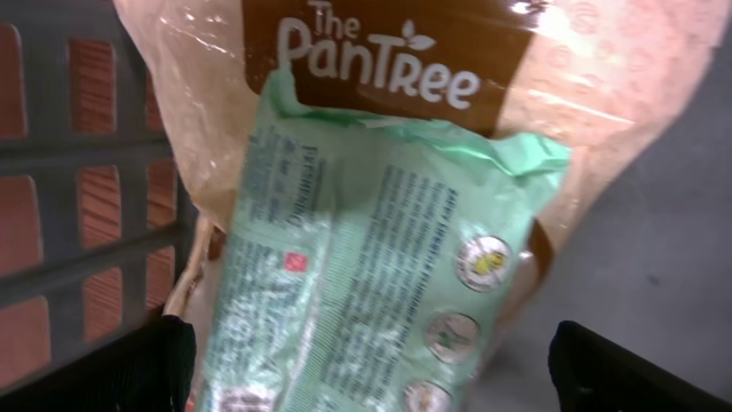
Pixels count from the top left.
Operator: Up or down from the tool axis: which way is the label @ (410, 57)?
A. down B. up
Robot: B.
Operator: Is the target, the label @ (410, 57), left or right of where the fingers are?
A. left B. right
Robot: B.
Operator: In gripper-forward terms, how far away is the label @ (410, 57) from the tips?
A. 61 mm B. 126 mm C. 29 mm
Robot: C.
